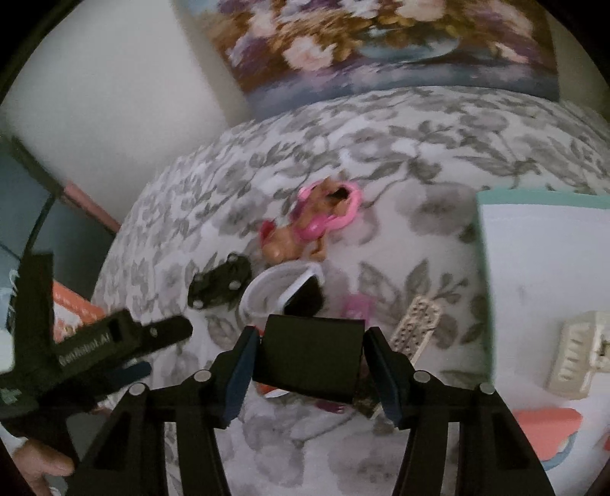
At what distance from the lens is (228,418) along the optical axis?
62 mm

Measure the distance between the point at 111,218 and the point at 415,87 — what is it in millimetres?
1700

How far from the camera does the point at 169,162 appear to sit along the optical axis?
58.2 centimetres

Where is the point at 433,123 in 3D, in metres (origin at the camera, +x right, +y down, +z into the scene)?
(0.146, -0.170, 0.208)

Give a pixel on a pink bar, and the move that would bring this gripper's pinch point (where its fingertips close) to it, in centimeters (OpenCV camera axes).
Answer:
[357,306], offset (3.1, -1.1, 2.6)

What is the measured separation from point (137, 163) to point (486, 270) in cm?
98.6

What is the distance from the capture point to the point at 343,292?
0.171 meters

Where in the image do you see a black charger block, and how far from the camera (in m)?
(309,357), 0.100 m

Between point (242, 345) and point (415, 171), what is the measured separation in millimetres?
202

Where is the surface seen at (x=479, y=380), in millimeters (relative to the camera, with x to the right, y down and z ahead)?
(106, 69, 104)

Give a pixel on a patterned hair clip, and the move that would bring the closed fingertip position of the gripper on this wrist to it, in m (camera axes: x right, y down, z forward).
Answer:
[415,324], offset (0.062, -0.003, -0.003)

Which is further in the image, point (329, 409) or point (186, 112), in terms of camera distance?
point (186, 112)

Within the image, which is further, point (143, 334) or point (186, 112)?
point (186, 112)

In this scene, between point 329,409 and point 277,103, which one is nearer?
point 329,409

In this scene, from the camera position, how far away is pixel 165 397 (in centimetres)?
6.2

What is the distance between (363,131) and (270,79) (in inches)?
9.08

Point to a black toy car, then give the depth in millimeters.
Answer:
(219, 284), 198 millimeters

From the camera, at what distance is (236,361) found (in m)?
0.083

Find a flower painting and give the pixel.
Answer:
(385, 42)

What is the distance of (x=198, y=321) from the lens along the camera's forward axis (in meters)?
0.221

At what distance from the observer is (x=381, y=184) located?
0.199 m

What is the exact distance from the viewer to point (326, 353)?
0.099m

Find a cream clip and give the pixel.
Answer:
(579,355)
